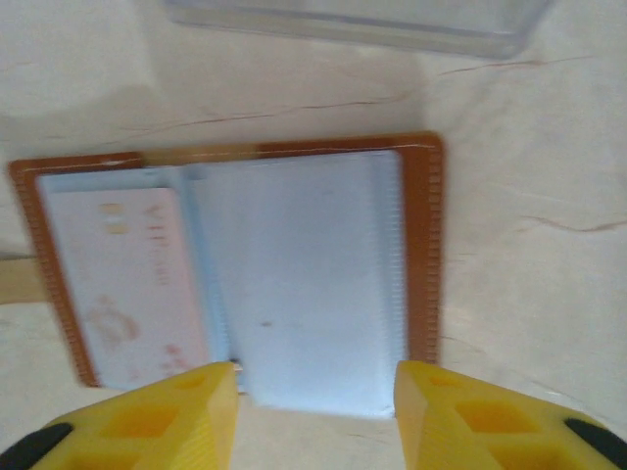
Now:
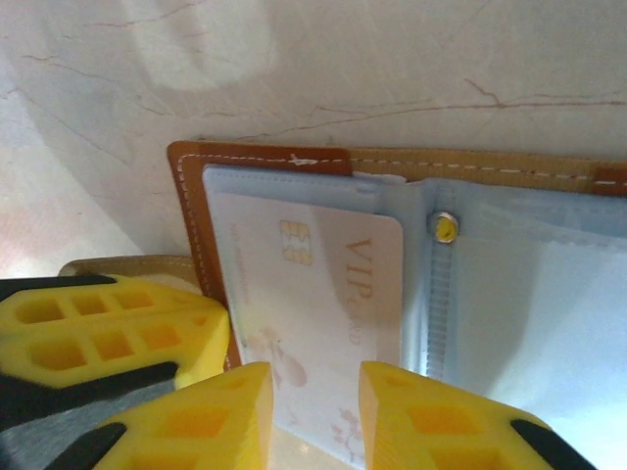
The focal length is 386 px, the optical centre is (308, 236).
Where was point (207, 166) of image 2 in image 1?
[42, 176]
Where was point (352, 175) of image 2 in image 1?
[143, 167]
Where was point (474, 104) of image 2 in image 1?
[202, 120]
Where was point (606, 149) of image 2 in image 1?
[265, 138]
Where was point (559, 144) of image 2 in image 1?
[245, 138]
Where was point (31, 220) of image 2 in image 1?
out of view
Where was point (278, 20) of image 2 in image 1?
[86, 75]
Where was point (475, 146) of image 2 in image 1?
[208, 143]
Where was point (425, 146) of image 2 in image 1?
[183, 146]
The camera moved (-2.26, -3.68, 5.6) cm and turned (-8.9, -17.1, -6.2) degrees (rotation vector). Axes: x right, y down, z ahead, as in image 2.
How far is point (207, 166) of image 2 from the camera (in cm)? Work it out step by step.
Same point in image 1: (42, 176)
Lens distortion: small
Corrected for the turn = (42, 176) rotated by (8.9, 17.1, 6.2) degrees = (190, 105)
Parallax in y = 105 - 166 = -61 px
Pixels from centre = 105 - 236 = -131 px
Depth = (focal length · move down - pixels from centre · move ahead) / parallax = (386 · (-3.68) - (-131) · 5.6) / (-61) = (-1420.48 - (-733.6)) / (-61) = -686.88 / (-61) = 11.3 cm
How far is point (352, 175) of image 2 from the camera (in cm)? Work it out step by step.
Same point in image 1: (143, 167)
Lens distortion: small
Corrected for the turn = (143, 167) rotated by (8.9, 17.1, 6.2) degrees = (274, 99)
Parallax in x = 274 - 352 = -78 px
Pixels from centre = 274 - 308 = -34 px
Depth = (focal length · move right - pixels from centre · move ahead) / parallax = (386 · (-2.26) - (-34) · 5.6) / (-78) = (-872.36 - (-190.4)) / (-78) = -681.96 / (-78) = 8.7 cm
